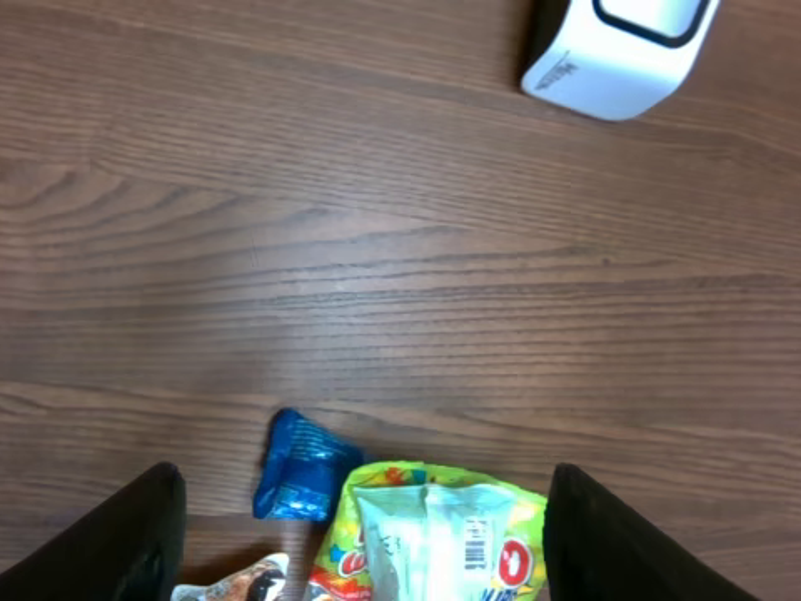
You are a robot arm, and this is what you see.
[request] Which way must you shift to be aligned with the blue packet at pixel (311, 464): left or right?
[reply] Left.
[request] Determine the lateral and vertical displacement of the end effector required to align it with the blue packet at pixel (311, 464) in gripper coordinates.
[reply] 27 mm to the left, 147 mm down.
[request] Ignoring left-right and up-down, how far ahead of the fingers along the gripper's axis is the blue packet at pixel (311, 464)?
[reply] 167 mm.
